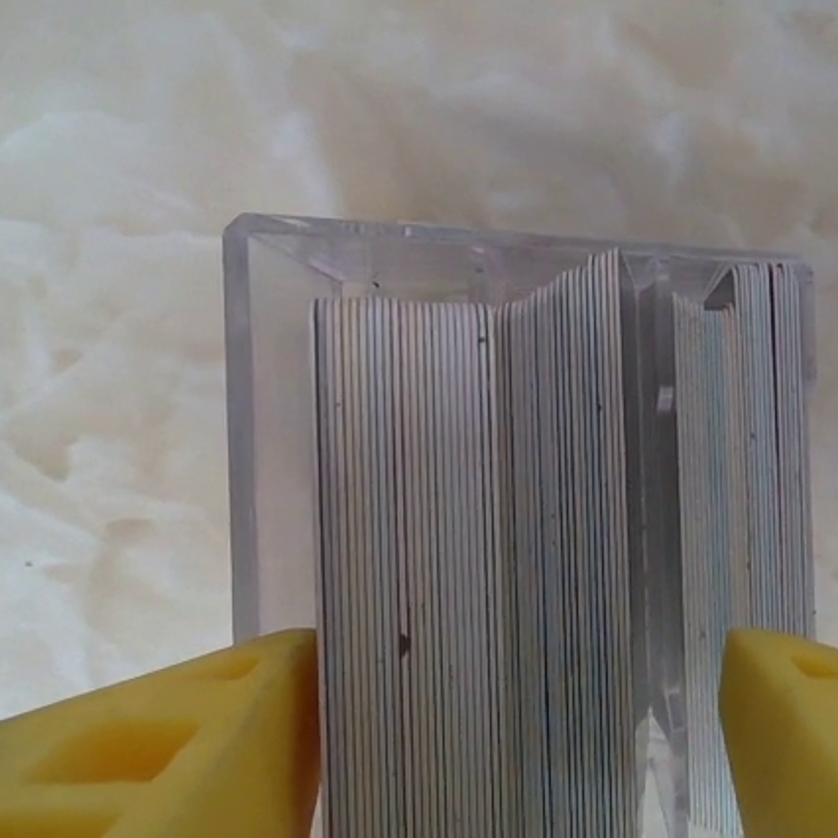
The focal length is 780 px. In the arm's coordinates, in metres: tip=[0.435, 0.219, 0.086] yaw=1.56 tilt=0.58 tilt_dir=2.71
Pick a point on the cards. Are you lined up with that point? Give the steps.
Cards: pixel (425, 524)
Going straight down, the gripper lands at: (526, 664)
Error right in the picture ≈ -0.012 m
Error up in the picture ≈ 0.018 m
Picture right, in the arm's axes = (cos(yaw), sin(yaw)) = (cos(1.56), sin(1.56)) = (0.011, 1.000)
Picture up, in the arm's axes = (-sin(yaw), cos(yaw)) = (-1.000, 0.011)
Move = error right × picture right + error up × picture up = -0.012 × (0.011, 1.000) + 0.018 × (-1.000, 0.011) = (-0.018, -0.012) m
New position = tip + move = (0.435, 0.219) + (-0.018, -0.012) = (0.417, 0.207) m
Distance to move = √((-0.018)² + (-0.012)²) = 0.022 m
Lined up (within 0.02 m)? 0.022 ≥ 0.02, so no
